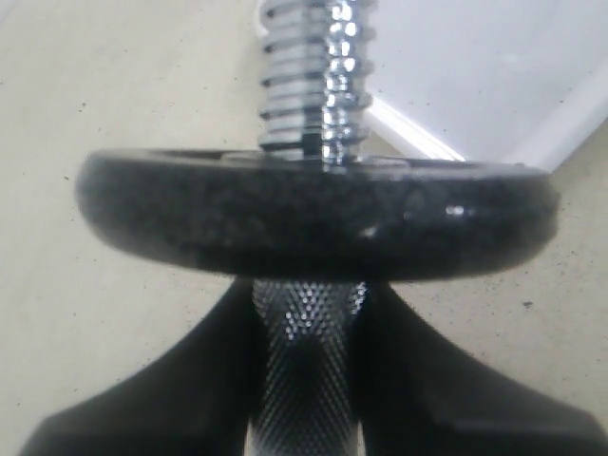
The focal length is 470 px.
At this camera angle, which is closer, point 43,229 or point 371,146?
point 371,146

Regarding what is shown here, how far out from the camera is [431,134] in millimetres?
227

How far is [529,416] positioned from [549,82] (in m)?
0.195

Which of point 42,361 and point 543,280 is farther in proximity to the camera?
point 42,361

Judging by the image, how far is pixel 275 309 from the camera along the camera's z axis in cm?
9.4

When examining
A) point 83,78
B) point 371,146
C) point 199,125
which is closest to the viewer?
point 371,146

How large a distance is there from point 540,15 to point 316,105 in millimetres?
192

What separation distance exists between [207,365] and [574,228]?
17.2 centimetres

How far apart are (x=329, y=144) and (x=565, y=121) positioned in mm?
161

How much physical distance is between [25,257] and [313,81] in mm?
279

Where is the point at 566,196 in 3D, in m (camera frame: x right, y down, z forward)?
(0.110, -0.004, 0.197)

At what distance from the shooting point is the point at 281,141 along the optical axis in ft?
0.309

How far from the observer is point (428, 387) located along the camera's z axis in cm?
6.9

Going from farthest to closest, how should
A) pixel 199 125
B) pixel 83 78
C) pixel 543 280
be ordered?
pixel 83 78 → pixel 199 125 → pixel 543 280

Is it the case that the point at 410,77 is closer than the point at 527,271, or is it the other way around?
the point at 527,271

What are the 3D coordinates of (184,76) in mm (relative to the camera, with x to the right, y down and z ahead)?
(-77, -86, 308)

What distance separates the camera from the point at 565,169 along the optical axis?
201 millimetres

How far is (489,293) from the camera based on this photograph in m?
0.193

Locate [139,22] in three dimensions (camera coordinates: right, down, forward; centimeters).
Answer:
(-12.0, -13.6, 34.7)

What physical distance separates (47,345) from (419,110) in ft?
0.790

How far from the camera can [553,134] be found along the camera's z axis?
0.206m

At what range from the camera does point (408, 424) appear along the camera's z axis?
7.1 centimetres

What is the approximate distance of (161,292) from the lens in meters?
0.253
